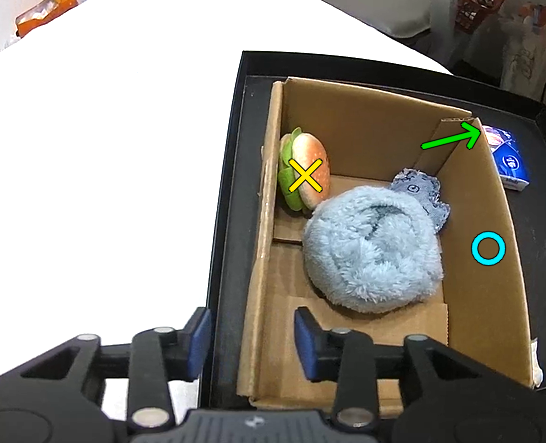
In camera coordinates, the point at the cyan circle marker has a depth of 7.6 in.
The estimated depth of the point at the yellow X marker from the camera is 9.0 in.
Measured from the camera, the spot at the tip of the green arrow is 8.4 in away.
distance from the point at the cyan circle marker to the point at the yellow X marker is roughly 5.1 in
